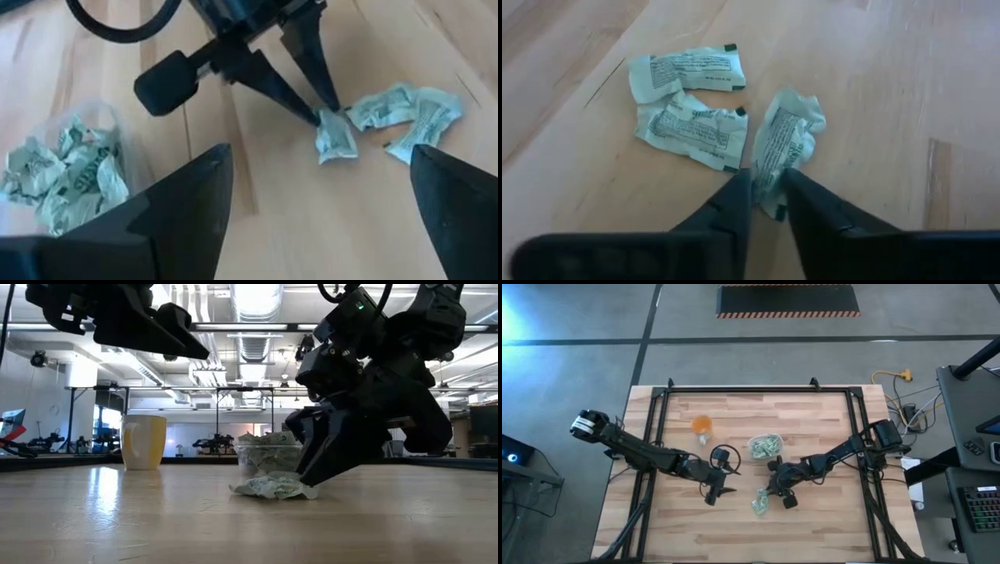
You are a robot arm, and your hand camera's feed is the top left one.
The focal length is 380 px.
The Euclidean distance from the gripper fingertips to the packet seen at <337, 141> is 15 cm.
